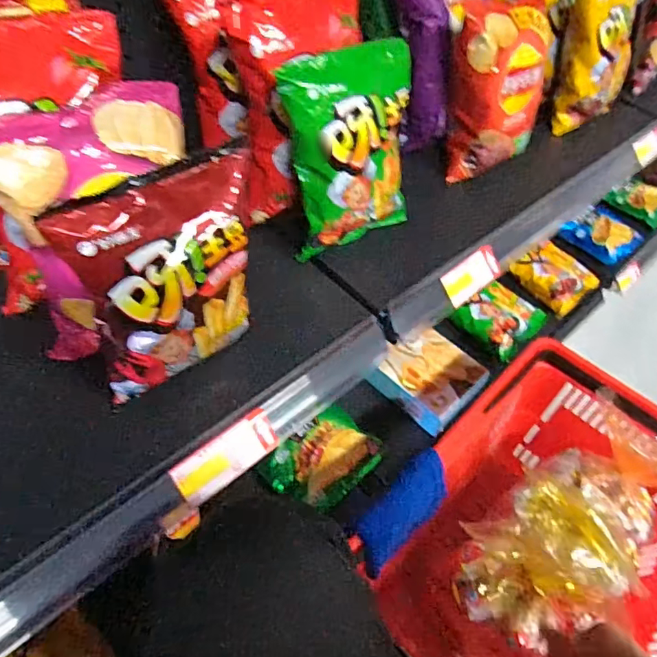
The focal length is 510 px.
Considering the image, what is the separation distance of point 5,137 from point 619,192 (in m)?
1.279

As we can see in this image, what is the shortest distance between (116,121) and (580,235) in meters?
1.027

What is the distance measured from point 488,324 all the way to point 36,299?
2.284 ft

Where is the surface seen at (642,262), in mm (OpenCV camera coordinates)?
(693, -146, 1133)

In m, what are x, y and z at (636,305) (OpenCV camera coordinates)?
(0.666, -0.050, 1.109)

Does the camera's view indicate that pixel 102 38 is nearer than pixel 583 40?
Yes

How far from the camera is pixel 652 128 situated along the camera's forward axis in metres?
0.820

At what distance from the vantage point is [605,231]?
1115mm

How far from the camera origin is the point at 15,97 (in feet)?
1.338

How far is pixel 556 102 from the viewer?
0.774 meters

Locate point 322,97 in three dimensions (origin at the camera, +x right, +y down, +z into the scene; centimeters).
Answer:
(-0.5, -20.7, 46.0)

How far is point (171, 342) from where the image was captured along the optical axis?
39.8cm

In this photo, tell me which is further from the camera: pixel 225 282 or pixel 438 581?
pixel 438 581

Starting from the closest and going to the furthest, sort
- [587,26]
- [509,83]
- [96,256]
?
[96,256] → [509,83] → [587,26]

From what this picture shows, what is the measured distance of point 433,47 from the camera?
0.644m

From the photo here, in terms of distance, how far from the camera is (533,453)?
84.6 centimetres

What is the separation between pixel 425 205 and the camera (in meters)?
0.748

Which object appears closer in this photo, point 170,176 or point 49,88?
point 170,176

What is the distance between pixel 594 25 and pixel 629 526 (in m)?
0.670

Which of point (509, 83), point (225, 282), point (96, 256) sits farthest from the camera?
point (509, 83)

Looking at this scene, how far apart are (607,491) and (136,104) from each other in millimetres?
711

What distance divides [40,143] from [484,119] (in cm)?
50.2

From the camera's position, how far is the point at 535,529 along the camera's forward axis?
2.042 ft
